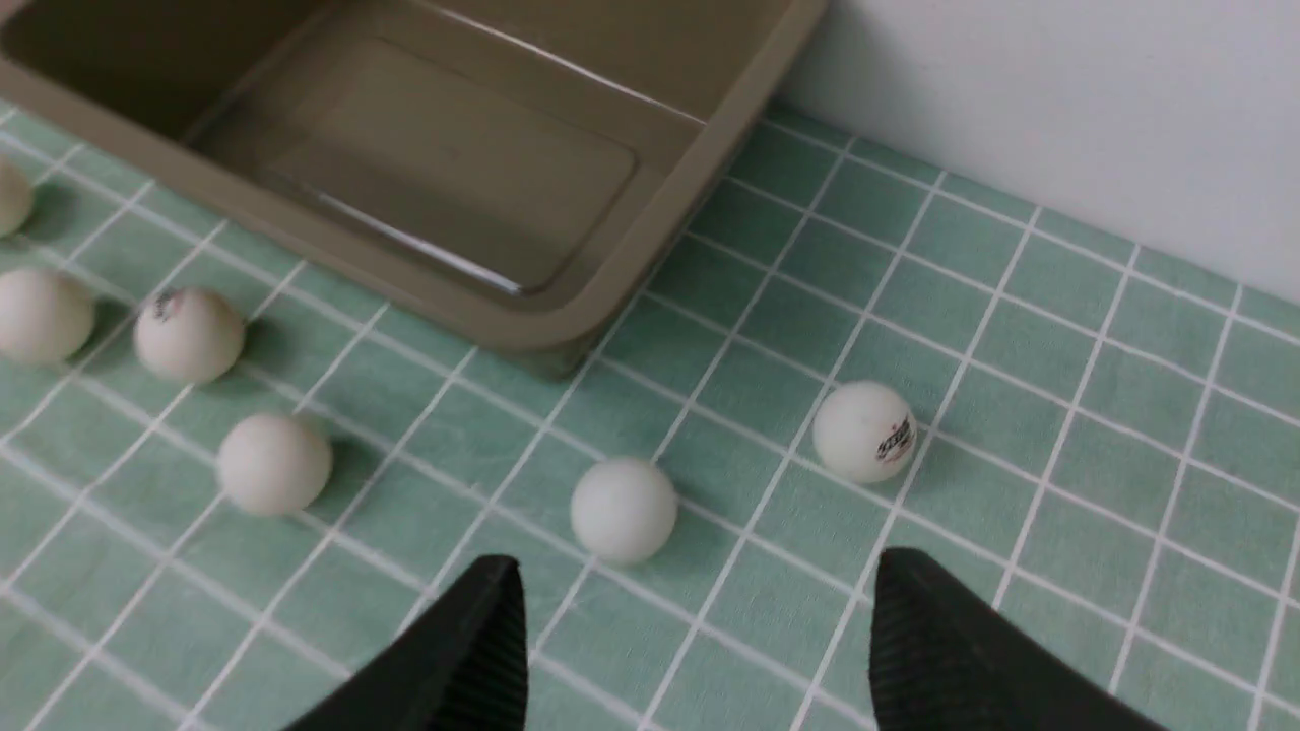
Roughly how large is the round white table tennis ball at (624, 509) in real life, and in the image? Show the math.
Real span ≈ 3.9 cm
Edges: (624, 458), (624, 563)
Span in pixels = 563 - 458 = 105 px
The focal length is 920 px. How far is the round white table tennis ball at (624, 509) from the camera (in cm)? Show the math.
Depth = focal length * real span / span in pixels = 920 * 3.9 / 105 = 34.2 cm
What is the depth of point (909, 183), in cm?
46.0
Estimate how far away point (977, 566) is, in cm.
36.1
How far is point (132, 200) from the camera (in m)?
0.442
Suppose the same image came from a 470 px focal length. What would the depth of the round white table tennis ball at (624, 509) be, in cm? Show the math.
Depth = focal length * real span / span in pixels = 470 * 3.9 / 105 = 17.5 cm
